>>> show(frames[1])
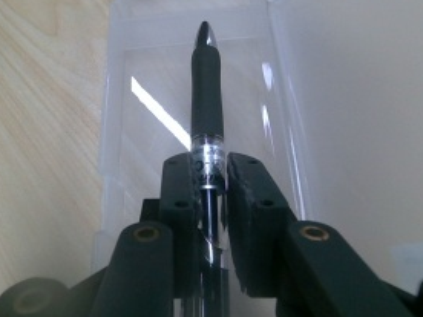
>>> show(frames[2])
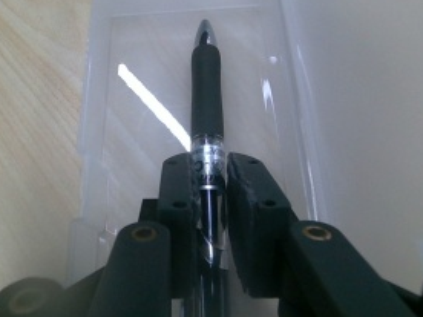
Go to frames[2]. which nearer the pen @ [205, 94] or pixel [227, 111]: The pen @ [205, 94].
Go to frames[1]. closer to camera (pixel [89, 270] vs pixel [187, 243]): Pixel [187, 243].
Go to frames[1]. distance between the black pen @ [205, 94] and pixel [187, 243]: 2.0 inches.
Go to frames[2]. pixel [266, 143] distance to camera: 5.0 inches.
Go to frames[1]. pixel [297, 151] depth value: 5.6 inches.
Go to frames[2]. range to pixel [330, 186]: 4.8 inches.
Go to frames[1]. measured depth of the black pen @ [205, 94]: 4.2 inches.
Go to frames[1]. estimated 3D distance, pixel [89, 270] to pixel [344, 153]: 4.4 inches.
